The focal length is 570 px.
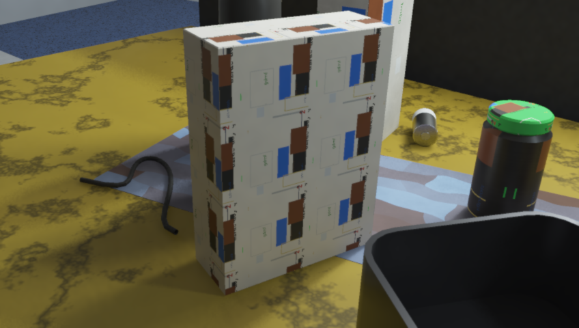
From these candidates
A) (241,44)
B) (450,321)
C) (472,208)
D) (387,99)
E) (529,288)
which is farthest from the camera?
(387,99)

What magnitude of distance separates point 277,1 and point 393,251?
36.2 cm

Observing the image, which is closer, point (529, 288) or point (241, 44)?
point (241, 44)

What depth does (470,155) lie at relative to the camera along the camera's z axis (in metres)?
0.744

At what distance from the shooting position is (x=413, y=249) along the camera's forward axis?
43.8 centimetres

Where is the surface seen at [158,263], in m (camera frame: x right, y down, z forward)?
(-0.119, 0.091, 0.518)

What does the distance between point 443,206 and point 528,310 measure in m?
0.175

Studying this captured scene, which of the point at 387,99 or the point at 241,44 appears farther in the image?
the point at 387,99

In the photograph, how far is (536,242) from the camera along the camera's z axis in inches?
18.28

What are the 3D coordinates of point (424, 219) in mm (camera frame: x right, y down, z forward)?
(142, 58, 599)

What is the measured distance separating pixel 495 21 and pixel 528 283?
57.1cm

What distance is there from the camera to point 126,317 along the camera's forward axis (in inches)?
17.87

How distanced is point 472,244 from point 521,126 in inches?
5.80

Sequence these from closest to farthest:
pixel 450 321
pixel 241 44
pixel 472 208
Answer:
pixel 241 44, pixel 450 321, pixel 472 208

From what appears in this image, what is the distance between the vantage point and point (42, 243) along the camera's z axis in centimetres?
54.1

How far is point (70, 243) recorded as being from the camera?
0.543m

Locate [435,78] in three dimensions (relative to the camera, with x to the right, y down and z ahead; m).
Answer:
(0.264, -0.154, 1.029)

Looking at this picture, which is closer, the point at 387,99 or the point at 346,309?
the point at 346,309

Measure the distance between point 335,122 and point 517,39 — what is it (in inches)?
22.72

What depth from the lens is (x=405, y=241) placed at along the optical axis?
1.420 ft

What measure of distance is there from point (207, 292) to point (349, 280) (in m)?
0.125

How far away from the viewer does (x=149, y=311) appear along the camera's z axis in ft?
1.513

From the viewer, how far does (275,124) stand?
43.6 centimetres
